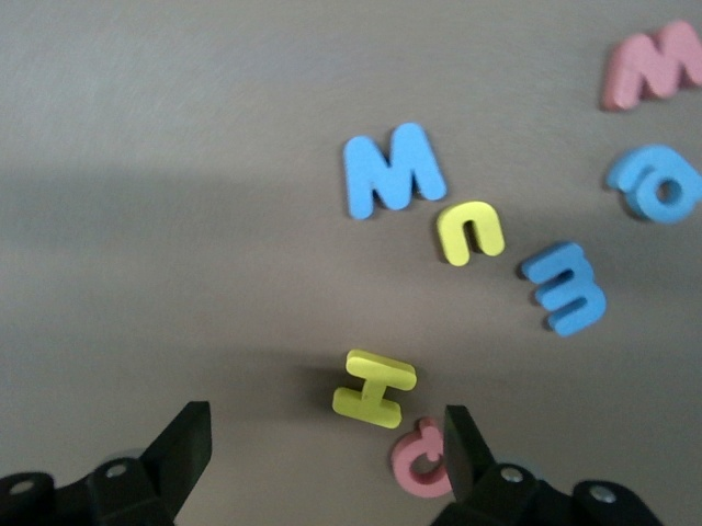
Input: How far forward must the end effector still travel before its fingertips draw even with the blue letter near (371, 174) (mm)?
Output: about 10mm
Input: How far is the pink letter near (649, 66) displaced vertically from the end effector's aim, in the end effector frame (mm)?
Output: 137mm up
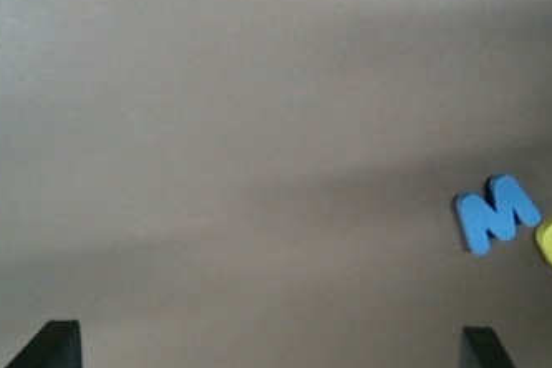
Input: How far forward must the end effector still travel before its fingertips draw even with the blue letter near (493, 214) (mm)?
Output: about 158mm
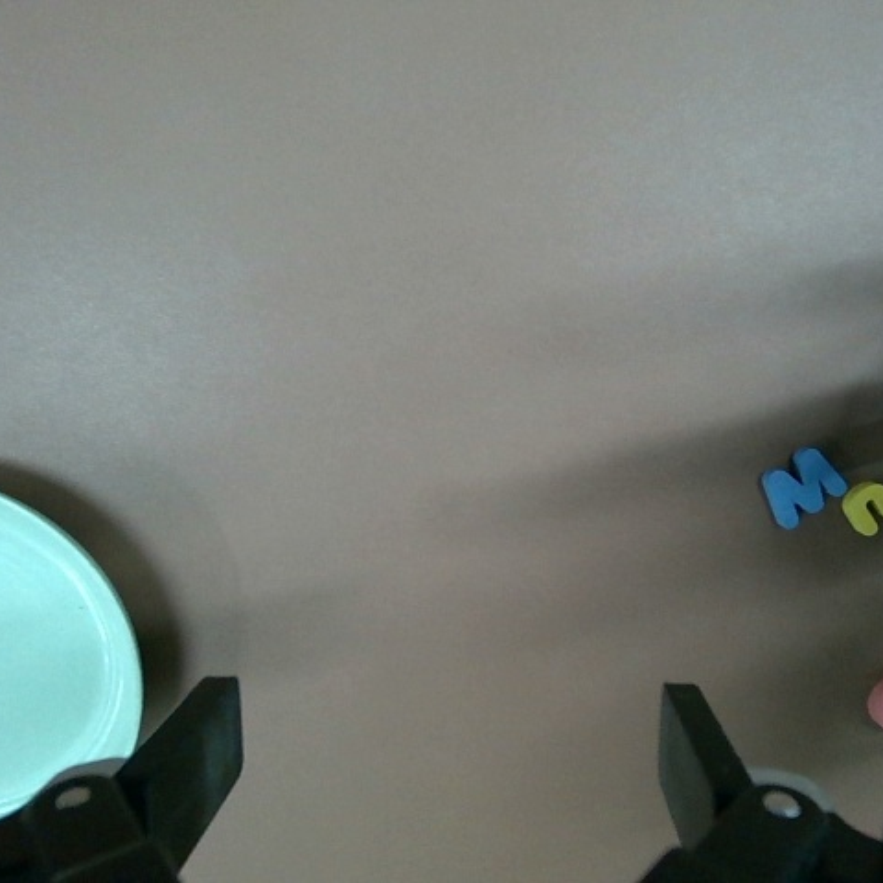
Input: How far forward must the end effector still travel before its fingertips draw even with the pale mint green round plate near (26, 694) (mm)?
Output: about 173mm
